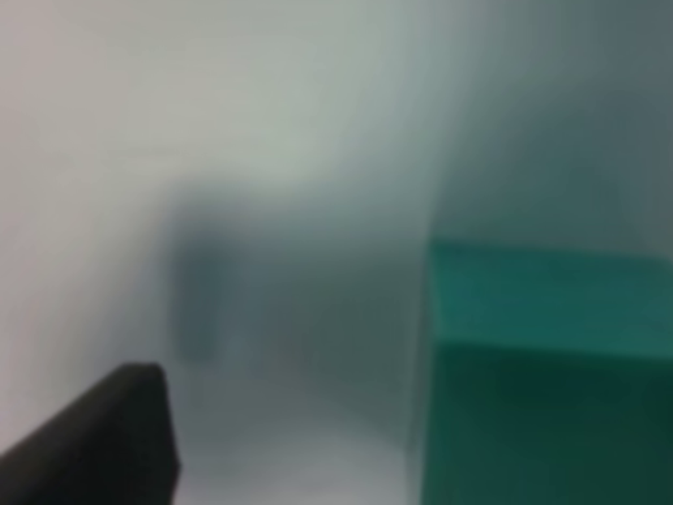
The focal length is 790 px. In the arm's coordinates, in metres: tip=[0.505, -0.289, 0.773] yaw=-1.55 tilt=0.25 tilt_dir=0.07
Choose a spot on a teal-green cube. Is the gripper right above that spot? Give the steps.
Teal-green cube: at (587, 389)
Where the gripper would land: (436, 390)
Gap right in the picture ≈ 0.017 m
Gap up in the picture ≈ 0.011 m
Picture right, in the arm's axes = (cos(yaw), sin(yaw)) = (cos(-1.55), sin(-1.55)) = (0.021, -1.000)
Picture up, in the arm's axes = (-sin(yaw), cos(yaw)) = (1.000, 0.021)
Move = gap right × picture right + gap up × picture up = 0.017 × (0.021, -1.000) + 0.011 × (1.000, 0.021) = (0.011, -0.017) m
New position = tip + move = (0.505, -0.289) + (0.011, -0.017) = (0.516, -0.306) m
Length of the move = √(0.011² + (-0.017)²) = 0.02025 m
Lined up (within 0.02 m)? 0.02025 ≥ 0.02, so no
